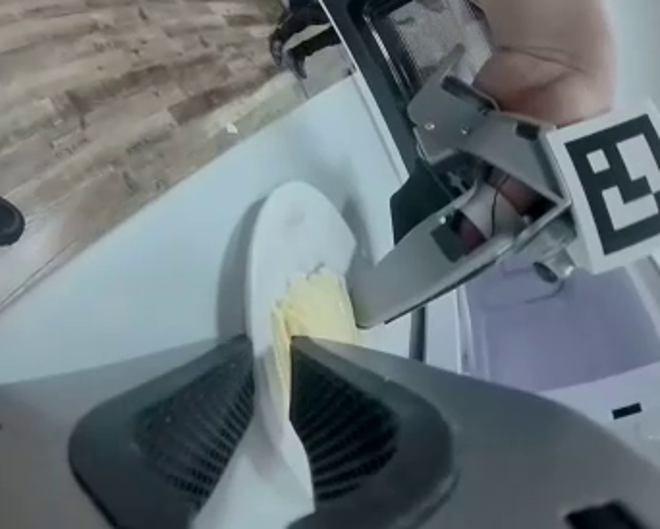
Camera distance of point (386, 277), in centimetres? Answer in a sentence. The estimated depth of point (386, 277) from the camera is 17.3cm.
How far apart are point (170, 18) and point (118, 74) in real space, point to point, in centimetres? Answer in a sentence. In the real scene, point (170, 18) and point (118, 74) are separated by 54.5cm, point to point.
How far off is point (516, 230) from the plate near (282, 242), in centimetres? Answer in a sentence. Point (516, 230) lies at a distance from the plate near (282, 242) of about 11.4cm.
